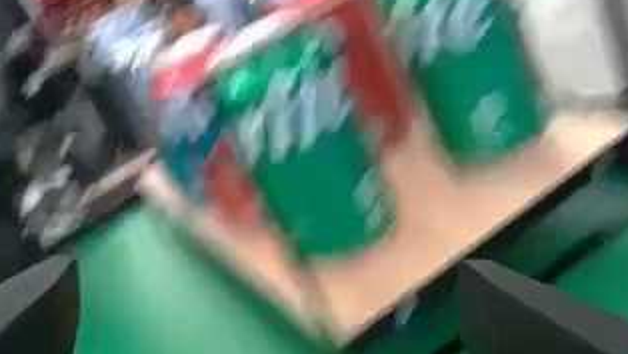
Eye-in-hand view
The camera sees the spot at pixel (547,213) at a depth of 359 mm.
Seen from the camera, the spot at pixel (1,335) lies at a depth of 70 mm.
Looking through the camera, the spot at pixel (479,349) is about 104 mm away.
The distance between the lens and the spot at pixel (459,135) is 367 mm.
The distance from the camera to the spot at pixel (509,13) is 357 mm.
